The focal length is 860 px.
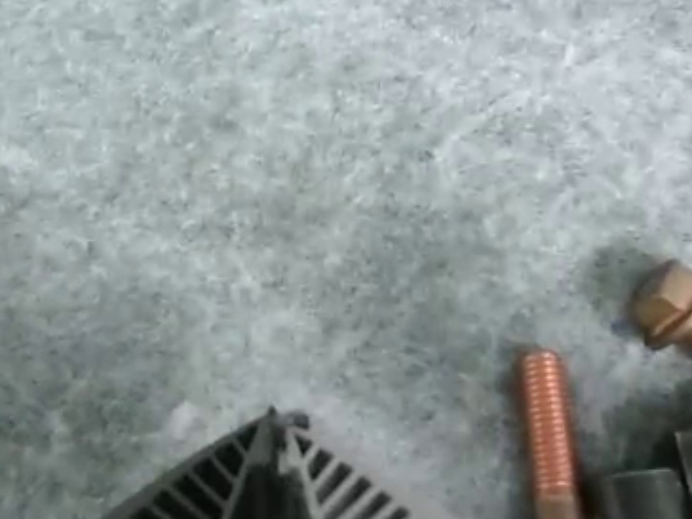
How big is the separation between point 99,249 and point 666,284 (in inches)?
4.45

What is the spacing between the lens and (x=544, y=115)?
0.635 feet

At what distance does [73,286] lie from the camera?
0.567 ft

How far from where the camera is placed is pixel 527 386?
6.60 inches

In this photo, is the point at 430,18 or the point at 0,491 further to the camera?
the point at 430,18

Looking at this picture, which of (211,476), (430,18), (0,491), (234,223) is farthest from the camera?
(430,18)

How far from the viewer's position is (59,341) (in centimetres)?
16.9

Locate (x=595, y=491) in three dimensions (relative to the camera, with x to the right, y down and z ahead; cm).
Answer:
(4.6, 4.3, 15.7)

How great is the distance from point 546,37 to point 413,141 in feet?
0.134

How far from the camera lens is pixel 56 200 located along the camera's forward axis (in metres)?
0.179

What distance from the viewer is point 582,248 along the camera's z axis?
183 mm

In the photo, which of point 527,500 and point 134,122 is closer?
point 527,500

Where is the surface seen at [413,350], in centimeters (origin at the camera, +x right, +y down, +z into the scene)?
(1.4, 1.8, 17.3)

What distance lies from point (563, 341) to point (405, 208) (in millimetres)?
43

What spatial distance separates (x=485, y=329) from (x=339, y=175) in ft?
0.148

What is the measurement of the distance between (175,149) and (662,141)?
10.6 centimetres

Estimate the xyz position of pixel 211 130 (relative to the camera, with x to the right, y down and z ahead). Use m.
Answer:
(-0.029, -0.028, 0.187)

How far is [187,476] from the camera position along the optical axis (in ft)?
0.374

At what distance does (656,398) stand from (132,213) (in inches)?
4.47

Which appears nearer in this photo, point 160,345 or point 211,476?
point 211,476

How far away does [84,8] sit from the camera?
0.195m

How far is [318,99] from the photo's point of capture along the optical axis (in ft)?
0.626

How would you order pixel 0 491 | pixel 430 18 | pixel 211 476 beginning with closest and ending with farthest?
pixel 211 476
pixel 0 491
pixel 430 18
